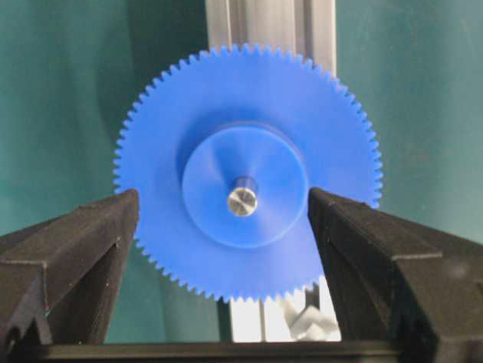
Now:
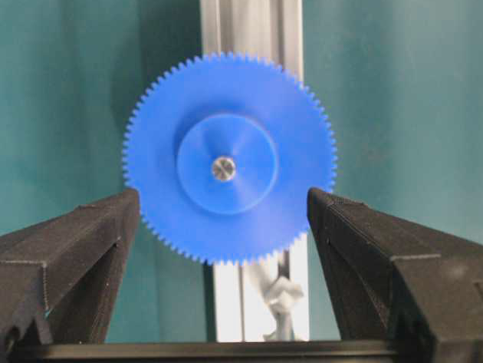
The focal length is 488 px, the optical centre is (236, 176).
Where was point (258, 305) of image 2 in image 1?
[283, 338]
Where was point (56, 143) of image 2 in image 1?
[36, 151]
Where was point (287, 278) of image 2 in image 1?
[317, 308]
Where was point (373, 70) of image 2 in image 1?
[420, 52]
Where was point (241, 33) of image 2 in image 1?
[257, 14]
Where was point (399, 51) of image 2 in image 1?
[453, 28]
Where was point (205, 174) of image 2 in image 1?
[217, 202]
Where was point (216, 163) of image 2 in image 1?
[232, 195]
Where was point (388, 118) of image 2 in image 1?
[437, 112]
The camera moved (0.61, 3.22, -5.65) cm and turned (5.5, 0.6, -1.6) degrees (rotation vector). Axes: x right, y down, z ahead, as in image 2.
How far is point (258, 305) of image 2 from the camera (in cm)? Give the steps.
Same point in image 1: (283, 338)
Lens distortion: small
Without the rotation = (283, 338) rotated by (-5.5, -0.6, 1.6) degrees = (274, 393)
Disparity in y = 393 − 305 = 88 px
Pixels from centre = 393 − 176 = 217 px
Depth = (focal length × move down − pixels from centre × move ahead) ÷ disparity = (488 × 3.22 − 217 × (-5.65)) ÷ 88 = (1571.36 − (-1226.05)) ÷ 88 = 2797.41 ÷ 88 = 31.8 cm
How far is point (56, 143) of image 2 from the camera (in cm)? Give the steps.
Same point in image 1: (36, 151)
Lens distortion: small
Without the rotation = (36, 151) rotated by (-5.5, -0.6, 1.6) degrees = (30, 192)
Disparity in y = 192 − 143 = 49 px
Pixels from centre = 192 − 176 = 16 px
Depth = (focal length × move down − pixels from centre × move ahead) ÷ disparity = (488 × 3.22 − 16 × (-5.65)) ÷ 49 = (1571.36 − (-90.4)) ÷ 49 = 1661.76 ÷ 49 = 33.9 cm
